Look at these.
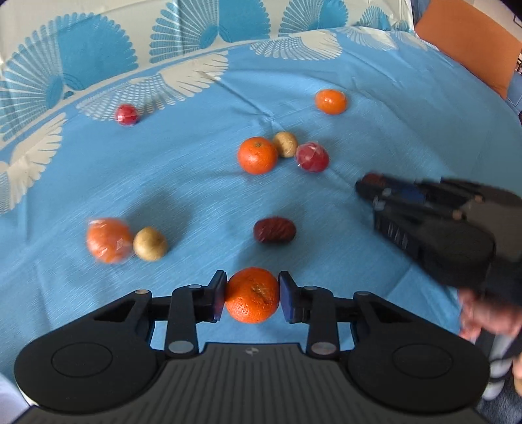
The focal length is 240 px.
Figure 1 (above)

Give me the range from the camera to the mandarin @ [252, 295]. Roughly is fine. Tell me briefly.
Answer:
Roughly 126mm.
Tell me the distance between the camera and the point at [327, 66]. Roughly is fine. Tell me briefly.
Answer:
It's 359mm away.
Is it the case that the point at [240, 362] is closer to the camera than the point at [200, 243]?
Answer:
Yes
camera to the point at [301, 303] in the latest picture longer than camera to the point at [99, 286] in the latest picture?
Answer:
No
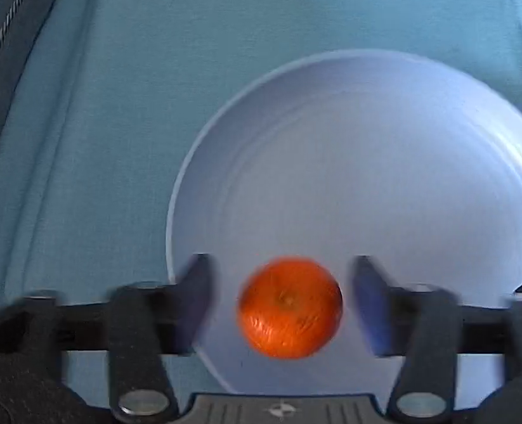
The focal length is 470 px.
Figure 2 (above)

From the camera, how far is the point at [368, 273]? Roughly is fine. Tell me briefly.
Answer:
Around 120mm.
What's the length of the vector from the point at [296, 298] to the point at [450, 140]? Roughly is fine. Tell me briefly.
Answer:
151mm or so.
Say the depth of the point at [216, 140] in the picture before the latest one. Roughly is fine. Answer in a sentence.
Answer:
The point at [216, 140] in the picture before the latest one sits about 250mm away.
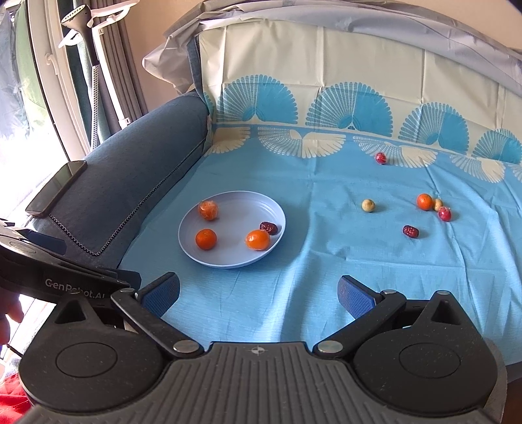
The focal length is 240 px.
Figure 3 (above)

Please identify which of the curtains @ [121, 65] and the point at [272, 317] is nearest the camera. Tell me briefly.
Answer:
The point at [272, 317], it seems.
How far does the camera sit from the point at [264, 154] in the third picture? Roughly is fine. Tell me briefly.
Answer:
It's 671mm away.
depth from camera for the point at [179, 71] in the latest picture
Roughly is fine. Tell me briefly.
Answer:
Roughly 735mm.
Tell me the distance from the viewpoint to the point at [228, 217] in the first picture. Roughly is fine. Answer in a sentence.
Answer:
The camera is 202mm from the point at [228, 217] in the first picture.
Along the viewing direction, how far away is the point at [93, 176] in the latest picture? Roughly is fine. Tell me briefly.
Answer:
397mm from the camera.
